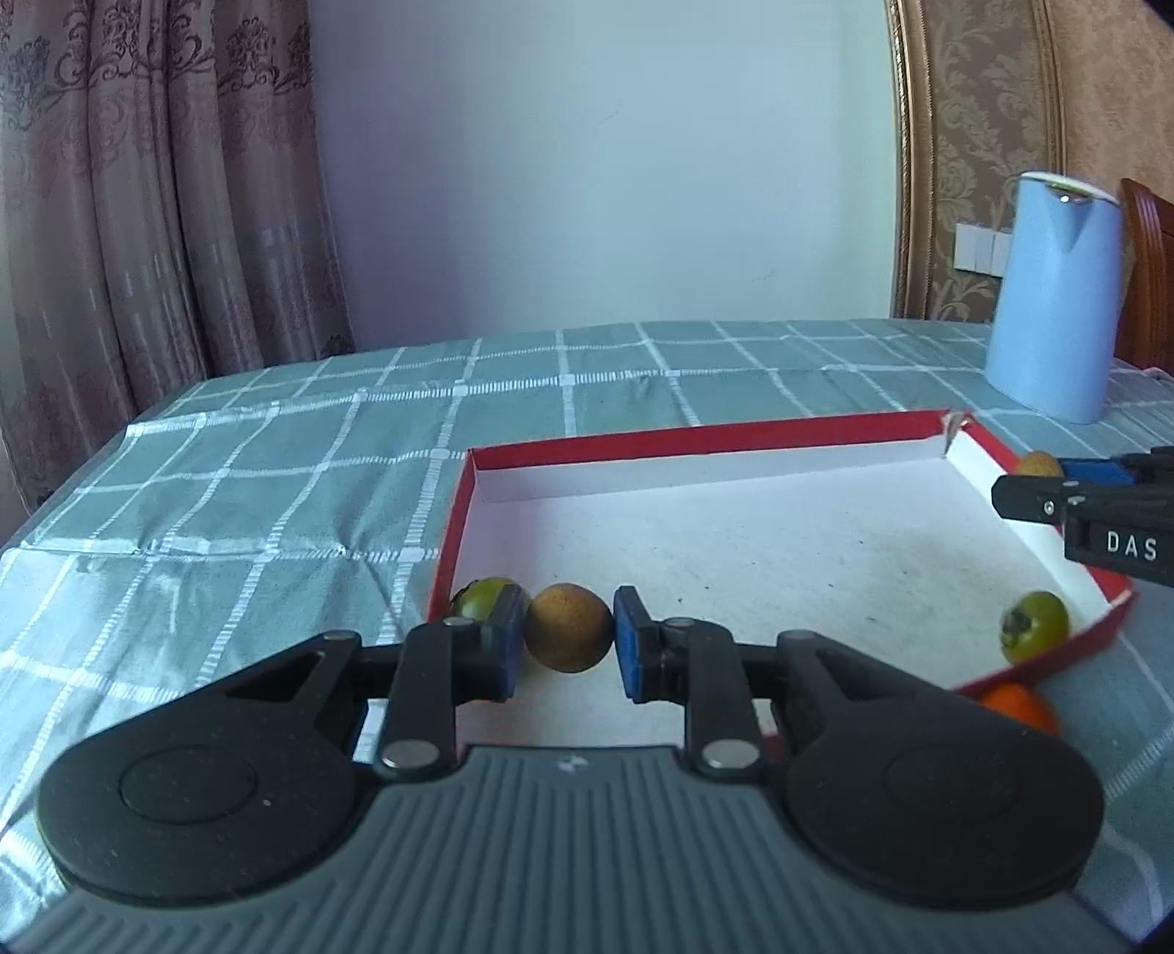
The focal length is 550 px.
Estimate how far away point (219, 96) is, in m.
0.760
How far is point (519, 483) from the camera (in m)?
0.310
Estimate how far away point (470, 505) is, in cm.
28.6
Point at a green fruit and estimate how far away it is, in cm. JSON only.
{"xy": [1029, 621], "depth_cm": 15.9}
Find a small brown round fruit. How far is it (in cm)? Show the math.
Position in the image: (569, 621)
Edges: (555, 669), (583, 587)
Apparent span = √((583 - 555)² + (669 - 587)²) = 87 px
Real span ≈ 2.3 cm
Distance = focal length × real span / apparent span = 550 × 2.3 / 87 = 14.5 cm
